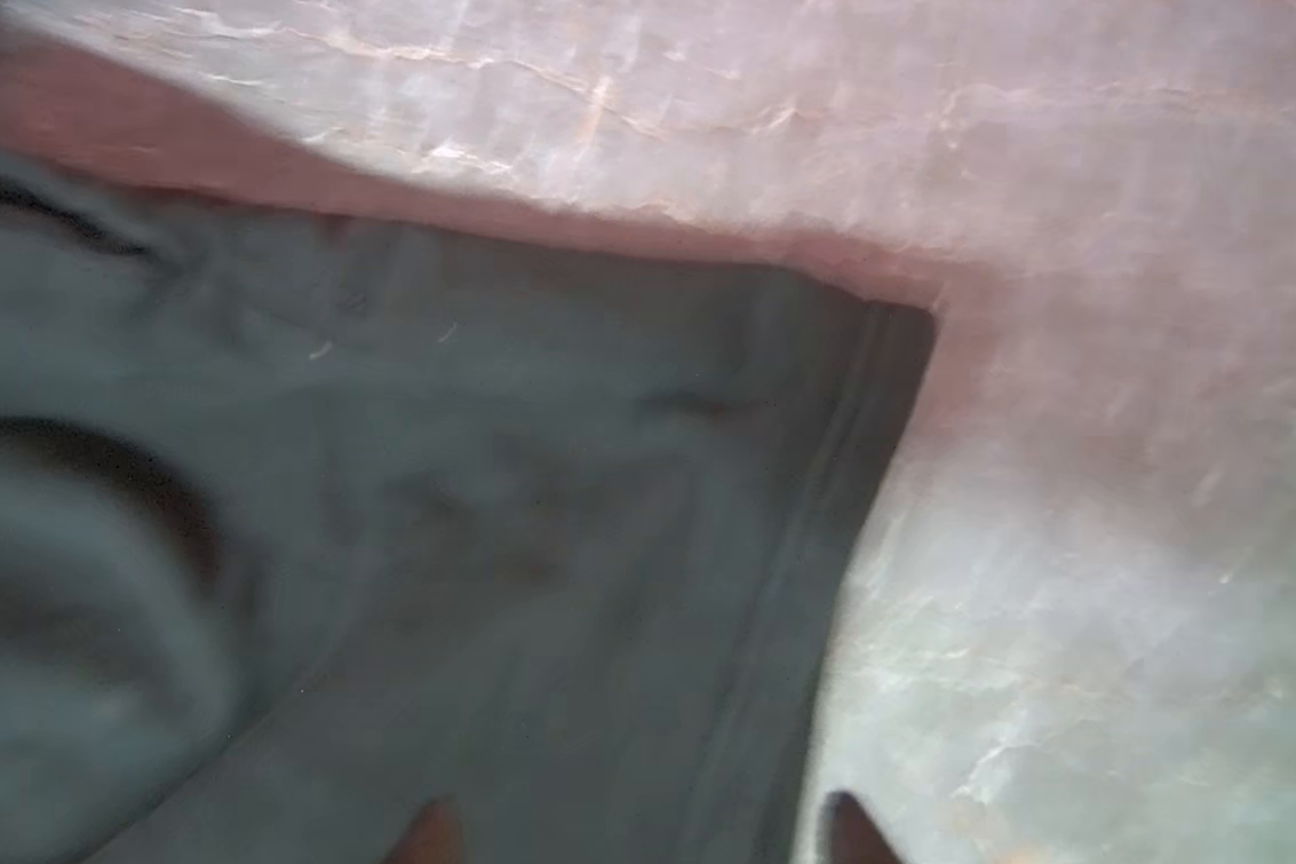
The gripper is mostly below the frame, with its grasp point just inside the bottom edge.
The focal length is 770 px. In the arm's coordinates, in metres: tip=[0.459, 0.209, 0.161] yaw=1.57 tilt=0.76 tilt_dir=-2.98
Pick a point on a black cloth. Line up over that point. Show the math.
Black cloth: pixel (102, 538)
Where the gripper would land: (691, 728)
Offset right in the picture ≈ -0.180 m
Offset up in the picture ≈ 0.052 m
Picture right, in the arm's axes = (cos(yaw), sin(yaw)) = (cos(1.57), sin(1.57)) = (0.001, 1.000)
Picture up, in the arm's axes = (-sin(yaw), cos(yaw)) = (-1.000, 0.001)
Move = offset right × picture right + offset up × picture up = -0.180 × (0.001, 1.000) + 0.052 × (-1.000, 0.001) = (-0.052, -0.180) m
New position = tip + move = (0.459, 0.209) + (-0.052, -0.180) = (0.407, 0.029) m
Length of the move = √((-0.052)² + (-0.180)²) = 0.187 m
Already lined up (within 0.02 m)? 0.187 ≥ 0.02, so no
